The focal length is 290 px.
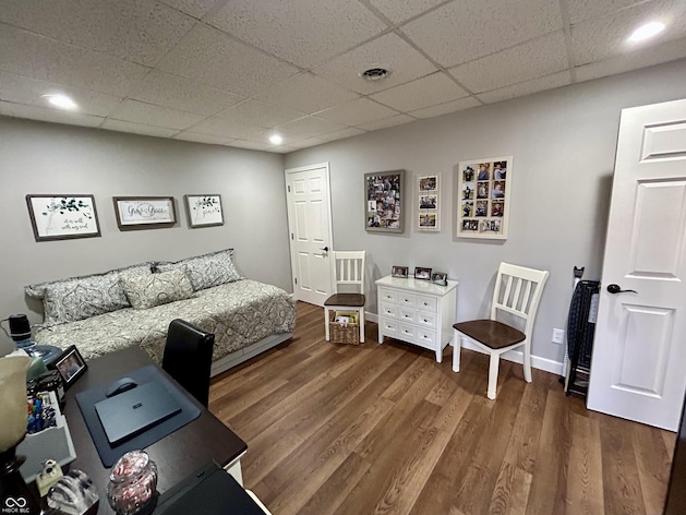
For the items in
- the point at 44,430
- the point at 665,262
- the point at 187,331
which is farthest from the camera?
the point at 665,262

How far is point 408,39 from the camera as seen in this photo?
4.81 feet

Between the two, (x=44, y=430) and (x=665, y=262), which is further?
(x=665, y=262)

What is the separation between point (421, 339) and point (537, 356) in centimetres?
99

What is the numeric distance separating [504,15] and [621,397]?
2421 mm

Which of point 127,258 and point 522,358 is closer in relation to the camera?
point 522,358

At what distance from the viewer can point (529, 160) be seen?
2.35 metres

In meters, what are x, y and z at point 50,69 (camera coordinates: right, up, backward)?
(-1.61, 1.04, -1.60)

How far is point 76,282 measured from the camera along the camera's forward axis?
8.72 ft

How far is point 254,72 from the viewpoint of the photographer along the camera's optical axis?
1745 mm

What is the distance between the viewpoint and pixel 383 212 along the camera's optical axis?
131 inches

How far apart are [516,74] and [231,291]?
312 centimetres

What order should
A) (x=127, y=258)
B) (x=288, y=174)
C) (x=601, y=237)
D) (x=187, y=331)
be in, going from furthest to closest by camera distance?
(x=288, y=174) → (x=127, y=258) → (x=601, y=237) → (x=187, y=331)

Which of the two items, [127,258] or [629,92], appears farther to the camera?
[127,258]

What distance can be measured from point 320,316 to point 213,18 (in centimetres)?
331

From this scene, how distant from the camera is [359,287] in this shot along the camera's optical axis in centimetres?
375

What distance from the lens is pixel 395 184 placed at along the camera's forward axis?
317cm

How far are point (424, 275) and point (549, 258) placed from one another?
1090 mm

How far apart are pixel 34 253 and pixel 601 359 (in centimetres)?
454

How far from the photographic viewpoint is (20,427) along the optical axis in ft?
2.31

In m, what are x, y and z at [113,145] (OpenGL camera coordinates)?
(-2.26, 1.11, -2.86)

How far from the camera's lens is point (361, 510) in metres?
1.45

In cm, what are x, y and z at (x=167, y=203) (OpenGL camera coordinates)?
(-198, 61, -326)
